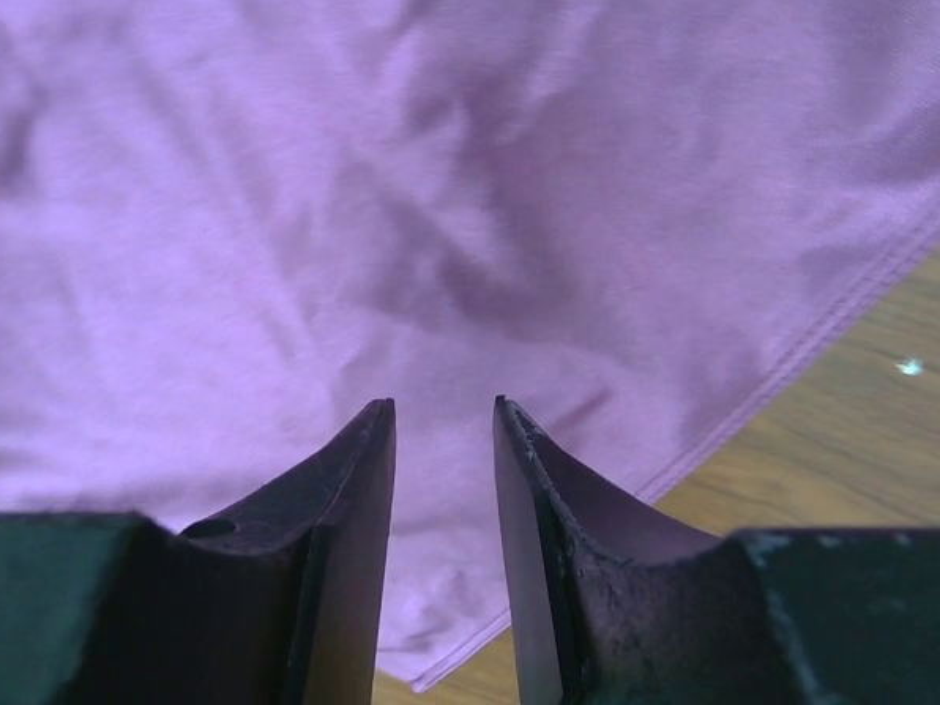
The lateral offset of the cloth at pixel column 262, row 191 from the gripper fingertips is five centimetres to the left.
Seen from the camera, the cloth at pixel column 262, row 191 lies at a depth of sixteen centimetres.
